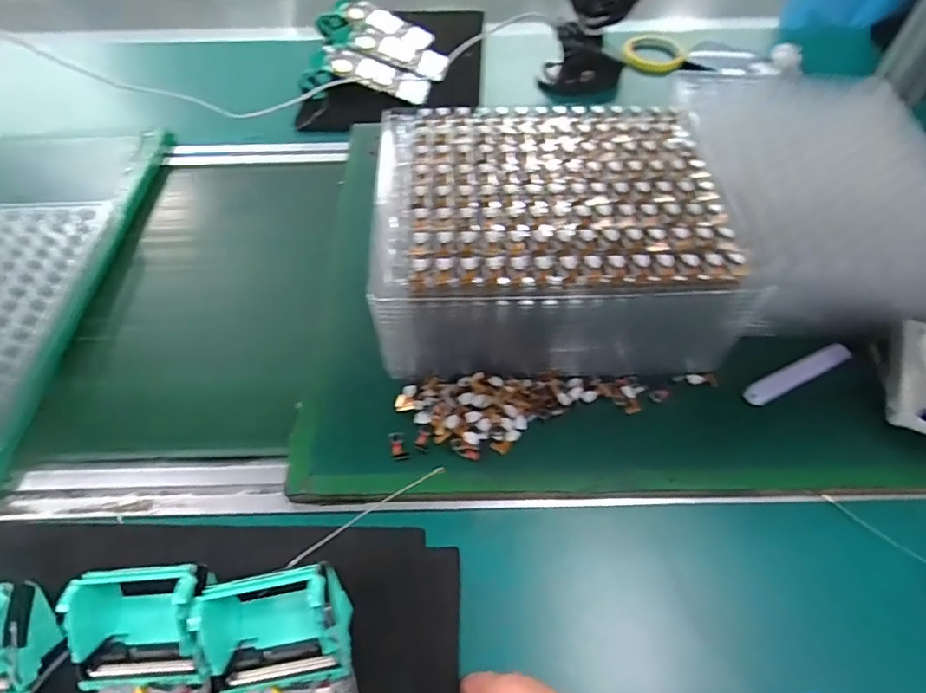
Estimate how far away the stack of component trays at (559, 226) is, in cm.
47.2
